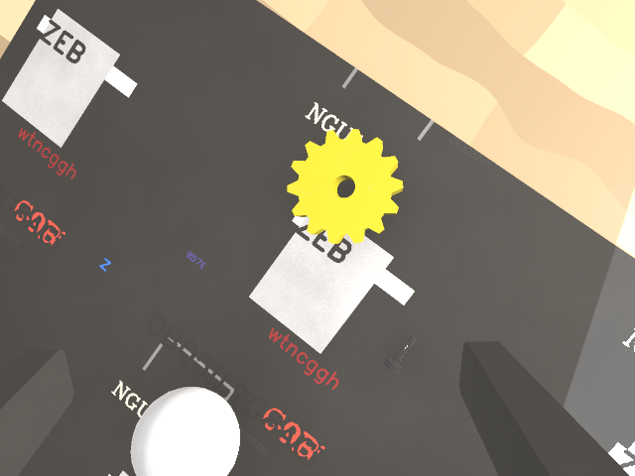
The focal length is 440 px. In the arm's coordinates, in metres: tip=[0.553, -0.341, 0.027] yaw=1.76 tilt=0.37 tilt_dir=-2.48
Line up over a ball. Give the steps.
Ball: pixel (186, 435)
Spot straight below the gripper: (334, 294)
Offset right in the picture ≈ -0.051 m
Offset up in the picture ≈ -0.048 m
Picture right, in the arm's axes = (cos(yaw), sin(yaw)) = (cos(1.76), sin(1.76)) = (-0.188, 0.982)
Picture up, in the arm's axes = (-sin(yaw), cos(yaw)) = (-0.982, -0.188)
Move = offset right * picture right + offset up * picture up = -0.051 * (-0.188, 0.982) + (-0.048) * (-0.982, -0.188) = (0.057, -0.041) m
Target = tip + move = (0.553, -0.341) + (0.057, -0.041) = (0.610, -0.382) m
Distance to move = sqrt(0.057^2 + (-0.041)^2) = 0.070 m
Already lined up (within 0.02 m)? 0.070 >= 0.02, so no
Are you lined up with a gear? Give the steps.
Gear: pixel (337, 170)
Spot straight below the gripper: (334, 294)
Offset right in the picture ≈ 0.005 m
Offset up in the picture ≈ 0.051 m
Picture right, in the arm's axes = (cos(yaw), sin(yaw)) = (cos(1.76), sin(1.76)) = (-0.188, 0.982)
Picture up, in the arm's axes = (-sin(yaw), cos(yaw)) = (-0.982, -0.188)
Move = offset right * picture right + offset up * picture up = 0.005 * (-0.188, 0.982) + 0.051 * (-0.982, -0.188) = (-0.051, -0.005) m
Target = tip + move = (0.553, -0.341) + (-0.051, -0.005) = (0.502, -0.346) m
Distance to move = sqrt((-0.051)^2 + (-0.005)^2) = 0.051 m
Lined up (within 0.02 m)? 0.051 >= 0.02, so no
